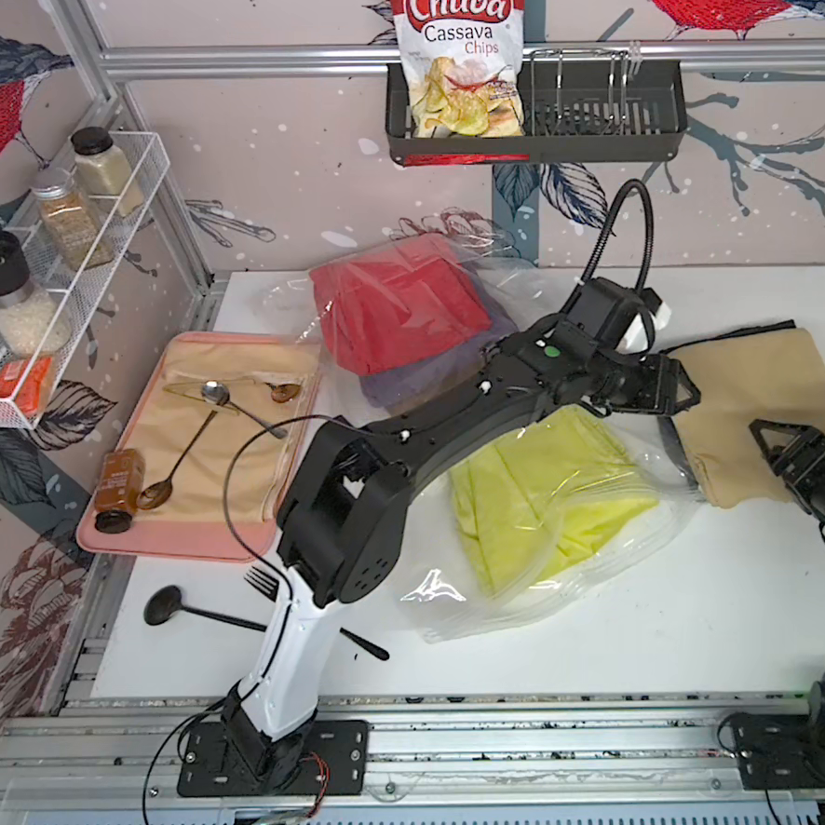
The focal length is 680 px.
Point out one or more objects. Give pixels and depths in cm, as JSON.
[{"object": "amber sauce bottle", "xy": [123, 471], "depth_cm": 93.2}, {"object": "yellow spice jar", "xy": [103, 172], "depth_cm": 82.2}, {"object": "red Chuba cassava chips bag", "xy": [460, 13], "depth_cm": 83.3}, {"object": "brown spice jar", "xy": [71, 223], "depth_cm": 75.9}, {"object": "clear acrylic spice shelf", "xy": [12, 345], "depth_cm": 70.4}, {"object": "small red packet", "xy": [23, 381], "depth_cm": 64.6}]
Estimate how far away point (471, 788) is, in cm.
73.4
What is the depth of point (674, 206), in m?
1.202
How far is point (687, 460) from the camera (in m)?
0.934
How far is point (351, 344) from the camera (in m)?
1.024
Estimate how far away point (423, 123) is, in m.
0.890
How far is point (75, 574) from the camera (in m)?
0.910
